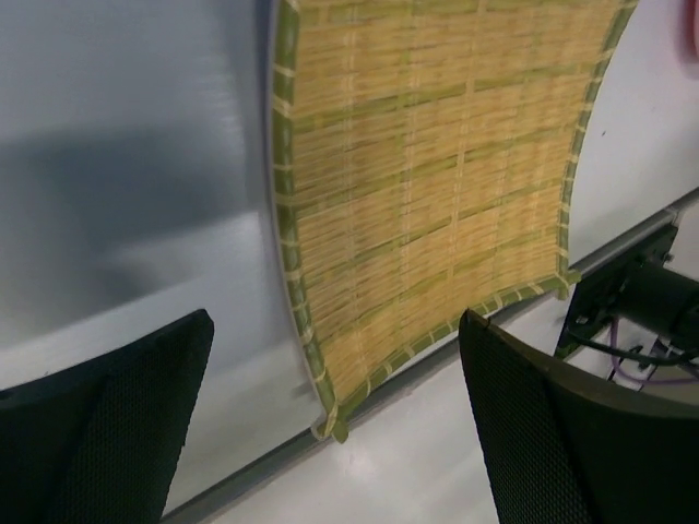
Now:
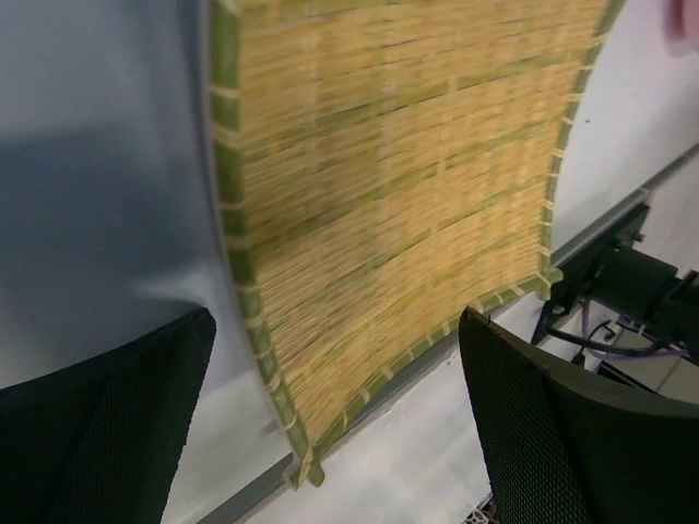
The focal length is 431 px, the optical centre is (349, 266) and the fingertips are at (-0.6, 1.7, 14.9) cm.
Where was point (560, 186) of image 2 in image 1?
[575, 189]
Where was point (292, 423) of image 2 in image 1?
[321, 376]
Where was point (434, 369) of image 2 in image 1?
[453, 361]
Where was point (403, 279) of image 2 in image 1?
[426, 261]
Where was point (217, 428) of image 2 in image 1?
[255, 380]
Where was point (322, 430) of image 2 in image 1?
[347, 392]
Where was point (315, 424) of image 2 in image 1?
[341, 384]
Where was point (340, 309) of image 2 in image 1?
[368, 280]
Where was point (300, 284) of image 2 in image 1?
[334, 249]
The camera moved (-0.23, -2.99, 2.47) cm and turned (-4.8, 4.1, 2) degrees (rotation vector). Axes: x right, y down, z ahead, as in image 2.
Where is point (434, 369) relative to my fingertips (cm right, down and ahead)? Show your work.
Same point in image 1: (453, 361)
Lens distortion: small
Without the rotation = (453, 361) rotated by (4.8, -4.1, -2) degrees = (422, 320)
Disparity in y = 320 − 369 = -49 px
Pixels from centre = 320 − 266 = 54 px
Depth = (focal length × move down − pixels from centre × move ahead) ÷ disparity = (431 × (-2.99) − 54 × 2.47) ÷ (-49) = (-1288.69 − 133.38) ÷ (-49) = -1422.07 ÷ (-49) = 29.0 cm
Right of the camera = (x − centre x) × depth ÷ focal length = (434 − 349) × 29.0 ÷ 431 = 5.7 cm
Down from the camera = (y − centre y) × depth ÷ focal length = (369 − 266) × 29.0 ÷ 431 = 6.9 cm
Offset = (right, down, depth) − fingertips = (5.7, 6.9, 29.0) − (-0.6, 1.7, 14.9) = (6.3, 5.2, 14.1) cm
Would closing now pinch that exact spot? no
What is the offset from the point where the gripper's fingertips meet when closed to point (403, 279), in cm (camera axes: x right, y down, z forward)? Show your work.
Same point in image 1: (426, 261)
Lens distortion: small
Without the rotation = (426, 261) rotated by (4.8, -4.1, -2) degrees = (394, 223)
Disparity in y = 223 − 279 = -56 px
Pixels from centre = 223 − 266 = -43 px
Depth = (focal length × move down − pixels from centre × move ahead) ÷ disparity = (431 × (-2.99) − (-43) × 2.47) ÷ (-56) = (-1288.69 − (-106.21)) ÷ (-56) = -1182.48 ÷ (-56) = 21.1 cm
Right of the camera = (x − centre x) × depth ÷ focal length = (403 − 349) × 21.1 ÷ 431 = 2.6 cm
Down from the camera = (y − centre y) × depth ÷ focal length = (279 − 266) × 21.1 ÷ 431 = 0.6 cm
Offset = (right, down, depth) − fingertips = (2.6, 0.6, 21.1) − (-0.6, 1.7, 14.9) = (3.2, -1.1, 6.2) cm
Would closing now pinch that exact spot? no
